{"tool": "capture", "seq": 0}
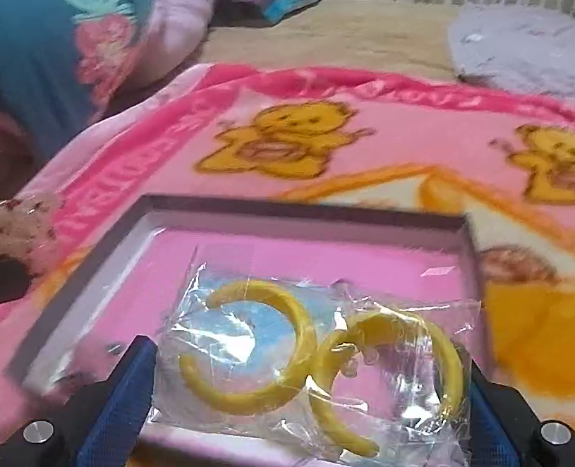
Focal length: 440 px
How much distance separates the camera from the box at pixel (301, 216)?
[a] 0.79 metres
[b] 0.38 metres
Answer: b
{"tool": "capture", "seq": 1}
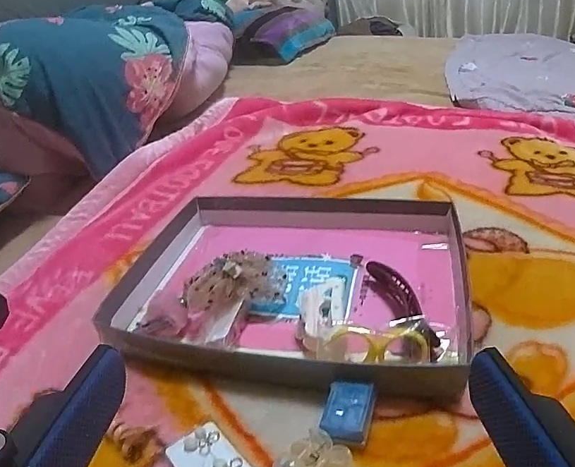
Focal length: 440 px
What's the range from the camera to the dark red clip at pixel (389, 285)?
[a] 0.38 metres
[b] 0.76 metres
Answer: a
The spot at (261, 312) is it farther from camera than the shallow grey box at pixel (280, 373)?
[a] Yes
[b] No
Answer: a
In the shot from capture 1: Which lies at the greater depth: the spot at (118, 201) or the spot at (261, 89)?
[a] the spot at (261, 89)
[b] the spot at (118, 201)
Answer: a
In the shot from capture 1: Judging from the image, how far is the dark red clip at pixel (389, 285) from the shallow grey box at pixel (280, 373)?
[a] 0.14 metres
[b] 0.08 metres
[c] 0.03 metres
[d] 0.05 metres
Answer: a
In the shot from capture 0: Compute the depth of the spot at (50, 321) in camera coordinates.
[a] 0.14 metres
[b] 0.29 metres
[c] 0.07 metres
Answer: b
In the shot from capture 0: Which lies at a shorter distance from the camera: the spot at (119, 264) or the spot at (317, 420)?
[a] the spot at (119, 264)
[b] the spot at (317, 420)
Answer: b
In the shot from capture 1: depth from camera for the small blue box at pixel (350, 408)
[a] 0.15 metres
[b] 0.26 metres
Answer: b
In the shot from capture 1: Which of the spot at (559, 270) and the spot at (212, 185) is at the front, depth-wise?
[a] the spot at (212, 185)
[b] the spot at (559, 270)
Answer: b
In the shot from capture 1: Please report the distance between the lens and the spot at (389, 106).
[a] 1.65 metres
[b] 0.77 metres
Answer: b
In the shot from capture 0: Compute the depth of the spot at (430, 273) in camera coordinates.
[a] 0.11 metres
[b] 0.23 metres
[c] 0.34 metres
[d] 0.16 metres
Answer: c
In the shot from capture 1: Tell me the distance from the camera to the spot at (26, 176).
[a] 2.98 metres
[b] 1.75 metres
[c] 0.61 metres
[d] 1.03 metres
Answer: c
